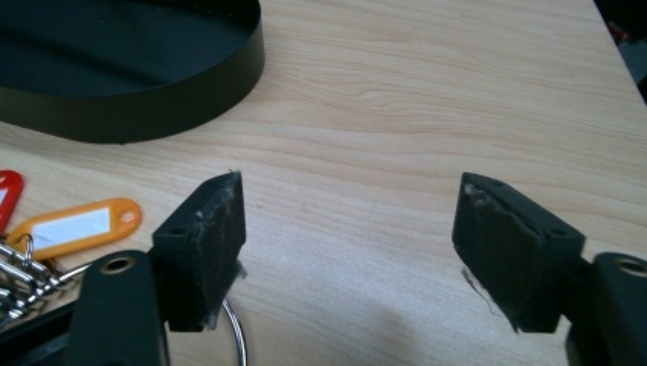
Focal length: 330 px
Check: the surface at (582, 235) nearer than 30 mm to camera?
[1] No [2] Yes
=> [1] No
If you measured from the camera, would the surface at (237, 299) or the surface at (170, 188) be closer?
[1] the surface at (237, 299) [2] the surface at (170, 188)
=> [1] the surface at (237, 299)
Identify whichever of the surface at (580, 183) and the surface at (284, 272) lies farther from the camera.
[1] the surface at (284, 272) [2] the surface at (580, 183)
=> [2] the surface at (580, 183)
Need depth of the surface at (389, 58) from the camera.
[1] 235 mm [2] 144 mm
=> [1] 235 mm
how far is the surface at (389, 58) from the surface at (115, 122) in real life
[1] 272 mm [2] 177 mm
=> [2] 177 mm
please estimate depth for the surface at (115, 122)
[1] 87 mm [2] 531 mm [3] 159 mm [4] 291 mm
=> [3] 159 mm
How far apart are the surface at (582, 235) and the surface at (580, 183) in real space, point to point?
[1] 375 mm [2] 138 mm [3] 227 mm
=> [2] 138 mm
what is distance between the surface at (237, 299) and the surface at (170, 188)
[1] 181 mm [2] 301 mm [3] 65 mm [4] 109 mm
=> [3] 65 mm
